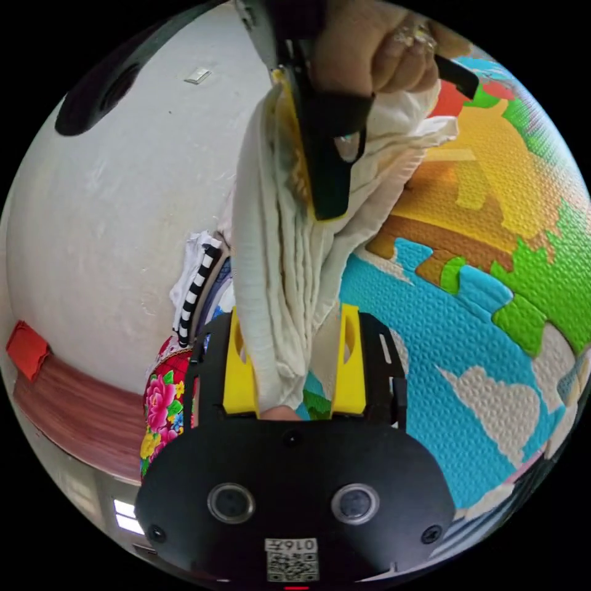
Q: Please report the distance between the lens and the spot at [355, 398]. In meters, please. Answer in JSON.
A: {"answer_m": 0.063}
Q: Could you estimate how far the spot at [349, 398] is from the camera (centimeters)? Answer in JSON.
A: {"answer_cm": 6.3}
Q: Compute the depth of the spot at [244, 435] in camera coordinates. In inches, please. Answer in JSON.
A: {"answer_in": 1.8}
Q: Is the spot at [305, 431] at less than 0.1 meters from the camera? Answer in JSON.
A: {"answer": true}
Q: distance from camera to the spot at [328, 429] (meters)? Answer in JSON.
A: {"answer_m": 0.048}
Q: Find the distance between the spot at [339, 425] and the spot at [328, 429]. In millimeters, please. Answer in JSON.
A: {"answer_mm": 4}
